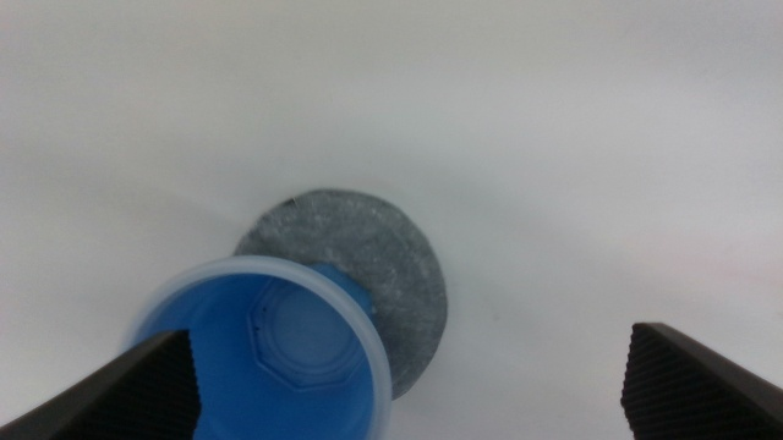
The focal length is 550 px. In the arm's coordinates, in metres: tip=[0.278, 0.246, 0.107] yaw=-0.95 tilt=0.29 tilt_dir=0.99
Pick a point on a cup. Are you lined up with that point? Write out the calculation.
Cup: at (269, 342)
Going straight down, the gripper lands at: (435, 281)
Gap right in the image ≈ -0.065 m
Gap up in the image ≈ -0.026 m
Image right, in the arm's axes = (cos(yaw), sin(yaw)) = (cos(-0.95), sin(-0.95)) = (0.582, -0.813)
Image up, in the arm's axes = (-sin(yaw), cos(yaw)) = (0.813, 0.582)
Move = gap right × image right + gap up × image up = -0.065 × (0.582, -0.813) + (-0.026) × (0.813, 0.582) = (-0.059, 0.038) m
Goal = tip + move = (0.278, 0.246) + (-0.059, 0.038) = (0.219, 0.284) m
Distance to move = √((-0.059)² + 0.038²) = 0.070 m
Lined up (within 0.02 m)? 0.070 ≥ 0.02, so no
